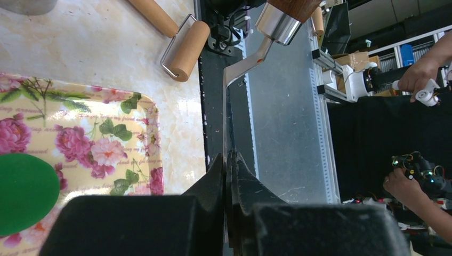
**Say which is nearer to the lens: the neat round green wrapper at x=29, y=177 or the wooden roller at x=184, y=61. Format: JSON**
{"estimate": "neat round green wrapper"}

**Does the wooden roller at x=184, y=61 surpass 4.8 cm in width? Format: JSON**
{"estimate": false}

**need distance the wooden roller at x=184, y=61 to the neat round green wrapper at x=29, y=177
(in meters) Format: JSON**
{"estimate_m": 0.214}

